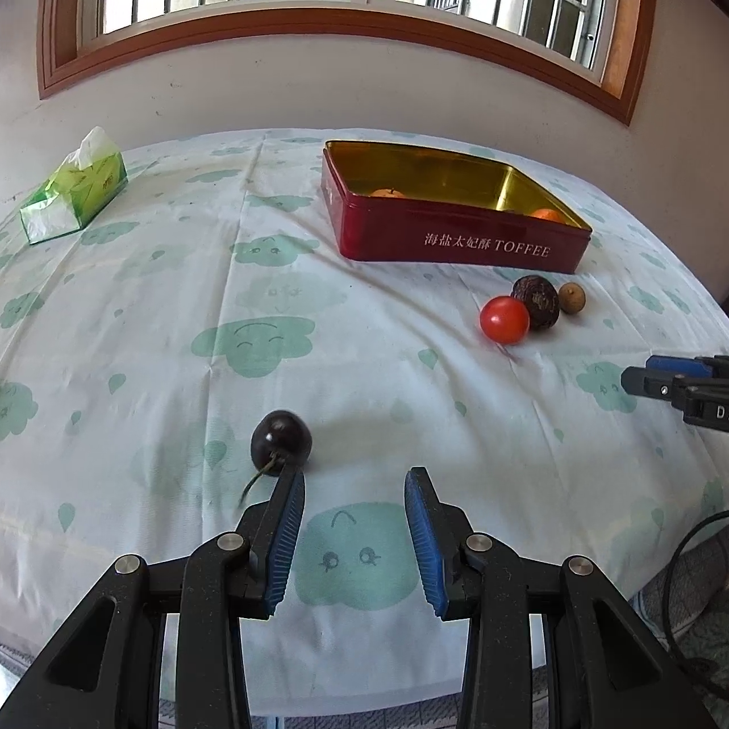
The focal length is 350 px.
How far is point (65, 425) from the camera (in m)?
0.14
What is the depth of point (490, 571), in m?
0.07
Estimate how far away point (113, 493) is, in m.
0.13
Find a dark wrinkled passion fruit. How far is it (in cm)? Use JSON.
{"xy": [537, 301], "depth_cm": 20.7}
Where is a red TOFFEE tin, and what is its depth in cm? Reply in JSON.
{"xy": [465, 248], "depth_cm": 24.9}
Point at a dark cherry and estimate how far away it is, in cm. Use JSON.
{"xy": [281, 439], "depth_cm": 13.6}
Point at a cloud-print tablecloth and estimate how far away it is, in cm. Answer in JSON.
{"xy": [260, 341], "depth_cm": 18.8}
